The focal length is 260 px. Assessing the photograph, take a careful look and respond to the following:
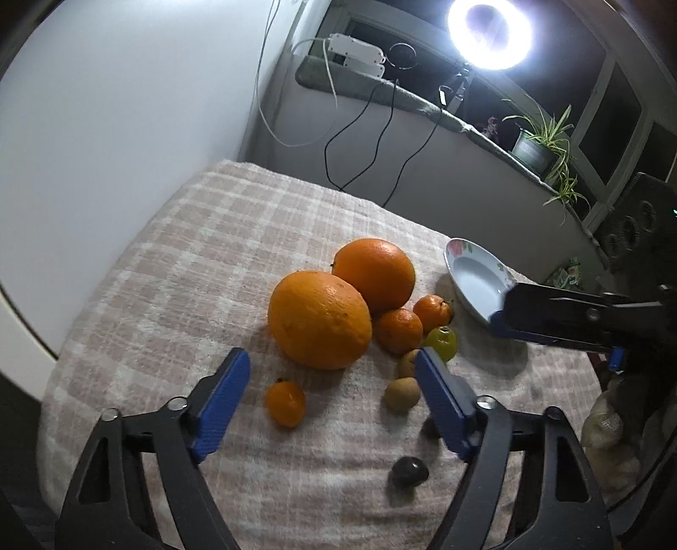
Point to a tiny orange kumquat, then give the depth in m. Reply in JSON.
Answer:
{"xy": [286, 402], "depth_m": 0.141}

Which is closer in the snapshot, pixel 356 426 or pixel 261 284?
pixel 356 426

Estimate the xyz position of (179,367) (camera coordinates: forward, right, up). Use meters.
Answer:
(0.143, -0.102, -0.057)

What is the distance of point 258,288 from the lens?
8.36 inches

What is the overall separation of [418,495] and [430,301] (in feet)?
0.570

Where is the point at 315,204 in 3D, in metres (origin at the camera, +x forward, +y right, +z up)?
(0.336, -0.026, 0.103)

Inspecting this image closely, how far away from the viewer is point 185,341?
0.158 metres

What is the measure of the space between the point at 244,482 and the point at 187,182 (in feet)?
1.064

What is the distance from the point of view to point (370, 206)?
1.257 feet

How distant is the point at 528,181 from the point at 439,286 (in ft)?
1.969

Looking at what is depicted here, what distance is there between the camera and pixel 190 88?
20.1 cm

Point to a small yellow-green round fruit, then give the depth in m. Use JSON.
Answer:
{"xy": [442, 341], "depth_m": 0.212}

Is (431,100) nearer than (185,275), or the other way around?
(185,275)

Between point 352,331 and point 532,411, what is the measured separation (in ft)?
0.862

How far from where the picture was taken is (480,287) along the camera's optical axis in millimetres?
336

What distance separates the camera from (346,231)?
316 mm

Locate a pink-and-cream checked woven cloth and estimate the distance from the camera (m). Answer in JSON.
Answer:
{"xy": [177, 262], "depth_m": 0.198}

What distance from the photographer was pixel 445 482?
0.141 metres

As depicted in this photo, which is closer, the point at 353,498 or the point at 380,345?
the point at 353,498

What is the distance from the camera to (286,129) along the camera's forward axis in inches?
21.65
